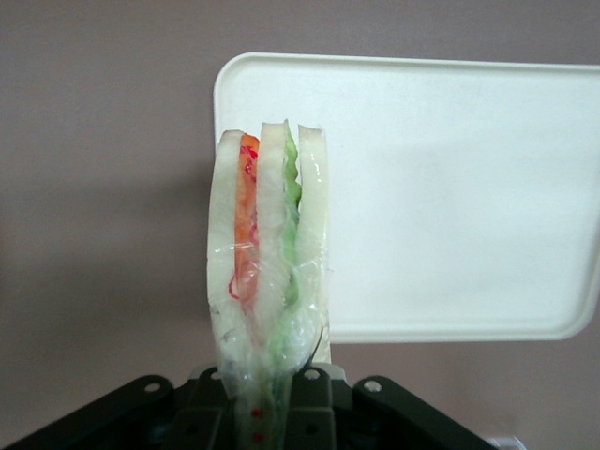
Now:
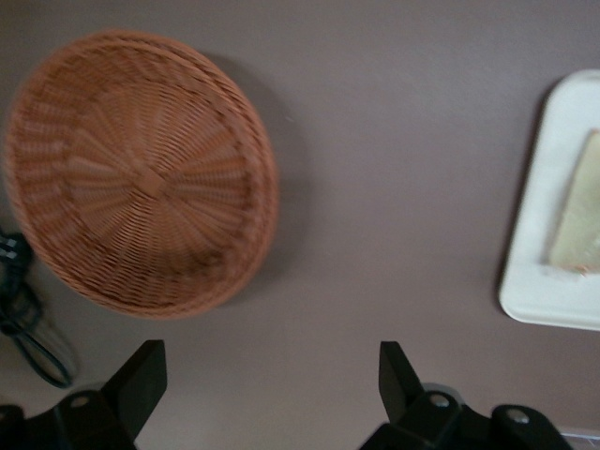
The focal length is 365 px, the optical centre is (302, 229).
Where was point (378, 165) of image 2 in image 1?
[53, 176]
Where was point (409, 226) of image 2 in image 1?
[109, 244]
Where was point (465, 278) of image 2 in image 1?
[189, 296]
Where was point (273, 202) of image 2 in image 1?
out of view
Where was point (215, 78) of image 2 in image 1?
out of view
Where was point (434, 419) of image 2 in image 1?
on the gripper
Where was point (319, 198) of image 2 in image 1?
out of view
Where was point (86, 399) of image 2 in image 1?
on the gripper
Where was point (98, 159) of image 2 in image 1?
out of view
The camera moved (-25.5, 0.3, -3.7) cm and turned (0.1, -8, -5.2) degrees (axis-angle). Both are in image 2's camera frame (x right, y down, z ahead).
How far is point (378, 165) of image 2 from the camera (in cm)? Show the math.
In image 1: (53, 176)
Lens distortion: small
Without the rotation = (53, 176) rotated by (-0.1, 8, 5.2) degrees = (127, 162)
Shift in x = 127 - 378 = -251 px
Pixels from centre = 127 - 302 = -175 px
Depth = (focal length * move right - pixels from centre * move ahead) / shift = (365 * (-25.5) - (-175) * (-3.7)) / (-251) = (-9307.5 - 647.5) / (-251) = -9955 / (-251) = 39.7 cm
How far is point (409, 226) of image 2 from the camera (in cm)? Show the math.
In image 1: (109, 244)
Lens distortion: small
Without the rotation = (109, 244) rotated by (-0.1, 8, 5.2) degrees = (169, 229)
Shift in x = 169 - 409 = -240 px
Pixels from centre = 169 - 302 = -133 px
Depth = (focal length * move right - pixels from centre * move ahead) / shift = (365 * (-25.5) - (-133) * (-3.7)) / (-240) = (-9307.5 - 492.1) / (-240) = -9799.6 / (-240) = 40.8 cm
